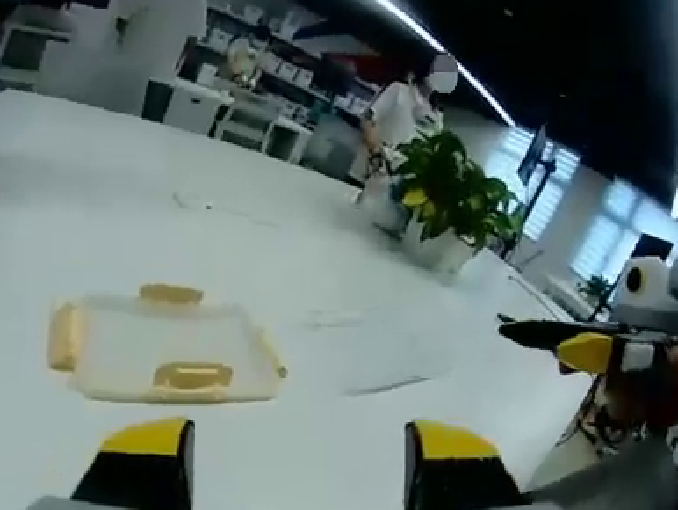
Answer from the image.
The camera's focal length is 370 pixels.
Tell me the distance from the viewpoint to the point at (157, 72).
86.0in
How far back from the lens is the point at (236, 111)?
118.7in
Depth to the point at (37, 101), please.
26.2in
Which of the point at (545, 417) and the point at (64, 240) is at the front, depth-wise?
The point at (64, 240)
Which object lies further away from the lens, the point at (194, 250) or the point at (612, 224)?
The point at (612, 224)
